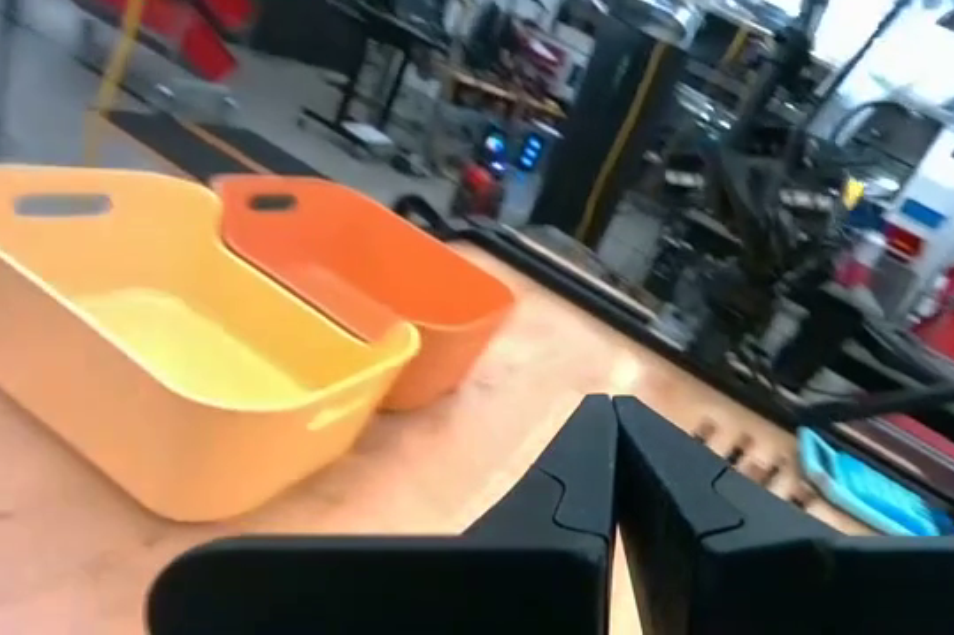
Prompt: How far must the jaws travel forward to reach the level of the orange bin at pixel <169, 425>?
[A] 5.1 cm [B] 9.1 cm
Response: [B] 9.1 cm

Prompt: Looking at this frame, should the TCP go left to align with the orange bin at pixel <169, 425>?
[A] No [B] Yes
Response: [B] Yes

